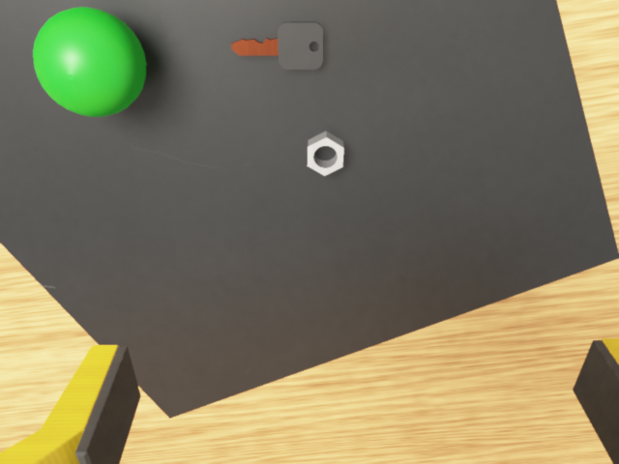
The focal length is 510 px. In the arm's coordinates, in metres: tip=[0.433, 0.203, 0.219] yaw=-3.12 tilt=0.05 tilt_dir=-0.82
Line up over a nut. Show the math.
Nut: at (325, 164)
Going straight down, the gripper lands at: (335, 108)
Offset right in the picture: about -0.005 m
Offset up in the picture: about -0.025 m
Picture right, in the arm's axes = (cos(yaw), sin(yaw)) = (cos(-3.12), sin(-3.12)) = (-1.000, -0.022)
Picture up, in the arm's axes = (-sin(yaw), cos(yaw)) = (0.022, -1.000)
Move = offset right * picture right + offset up * picture up = -0.005 * (-1.000, -0.022) + (-0.025) * (0.022, -1.000) = (0.004, 0.025) m
Goal = tip + move = (0.433, 0.203) + (0.004, 0.025) = (0.437, 0.228) m
Distance to move = sqrt(0.004^2 + 0.025^2) = 0.025 m
Already lined up (within 0.02 m)? 0.025 >= 0.02, so no
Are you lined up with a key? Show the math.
Key: at (288, 45)
Going straight down, the gripper lands at: (335, 108)
Offset right in the picture: about -0.020 m
Offset up in the picture: about 0.026 m
Picture right, in the arm's axes = (cos(yaw), sin(yaw)) = (cos(-3.12), sin(-3.12)) = (-1.000, -0.022)
Picture up, in the arm's axes = (-sin(yaw), cos(yaw)) = (0.022, -1.000)
Move = offset right * picture right + offset up * picture up = -0.020 * (-1.000, -0.022) + 0.026 * (0.022, -1.000) = (0.021, -0.026) m
Goal = tip + move = (0.433, 0.203) + (0.021, -0.026) = (0.454, 0.177) m
Distance to move = sqrt(0.021^2 + (-0.026)^2) = 0.033 m
Lined up (within 0.02 m)? 0.033 >= 0.02, so no
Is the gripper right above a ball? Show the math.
Ball: at (89, 62)
Going straight down, the gripper lands at: (335, 108)
Offset right in the picture: about -0.088 m
Offset up in the picture: about 0.028 m
Picture right, in the arm's axes = (cos(yaw), sin(yaw)) = (cos(-3.12), sin(-3.12)) = (-1.000, -0.022)
Picture up, in the arm's axes = (-sin(yaw), cos(yaw)) = (0.022, -1.000)
Move = offset right * picture right + offset up * picture up = -0.088 * (-1.000, -0.022) + 0.028 * (0.022, -1.000) = (0.089, -0.026) m
Goal = tip + move = (0.433, 0.203) + (0.089, -0.026) = (0.522, 0.177) m
Distance to move = sqrt(0.089^2 + (-0.026)^2) = 0.093 m
Lined up (within 0.02 m)? 0.093 >= 0.02, so no
